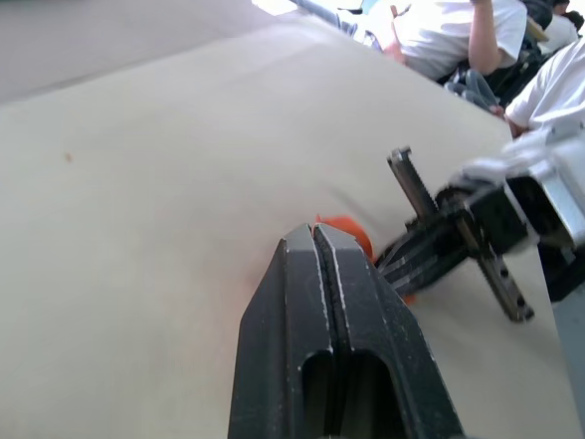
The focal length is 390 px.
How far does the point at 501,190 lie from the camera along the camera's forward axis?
0.209m

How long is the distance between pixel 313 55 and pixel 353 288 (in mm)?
505

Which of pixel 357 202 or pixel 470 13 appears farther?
pixel 470 13

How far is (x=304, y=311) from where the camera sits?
0.064 metres

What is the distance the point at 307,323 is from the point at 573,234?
177mm

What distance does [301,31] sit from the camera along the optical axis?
22.76 inches

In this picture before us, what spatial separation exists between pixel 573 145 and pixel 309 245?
0.570ft

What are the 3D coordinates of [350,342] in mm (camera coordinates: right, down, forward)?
(9, 19, 61)

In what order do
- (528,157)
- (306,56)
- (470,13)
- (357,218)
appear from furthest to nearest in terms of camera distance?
1. (470,13)
2. (306,56)
3. (357,218)
4. (528,157)

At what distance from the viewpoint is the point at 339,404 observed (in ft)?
0.204

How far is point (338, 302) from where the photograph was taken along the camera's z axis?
0.216 feet

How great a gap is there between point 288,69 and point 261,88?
0.081 metres

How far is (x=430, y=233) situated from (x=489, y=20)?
0.941 metres

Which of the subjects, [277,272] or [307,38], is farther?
[307,38]

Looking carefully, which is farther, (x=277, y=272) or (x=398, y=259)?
(x=398, y=259)

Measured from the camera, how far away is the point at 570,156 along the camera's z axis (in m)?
0.184

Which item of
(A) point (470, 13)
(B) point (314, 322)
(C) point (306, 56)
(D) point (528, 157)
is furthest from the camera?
(A) point (470, 13)

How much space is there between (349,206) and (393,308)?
0.728 feet

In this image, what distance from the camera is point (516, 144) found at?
21.5 cm

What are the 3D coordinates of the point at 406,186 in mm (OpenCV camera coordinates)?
(74, -21, 256)

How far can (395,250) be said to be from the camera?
0.224 metres

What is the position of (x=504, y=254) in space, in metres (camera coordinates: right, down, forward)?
(0.118, 0.019, 0.219)

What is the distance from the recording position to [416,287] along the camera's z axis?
22.0cm
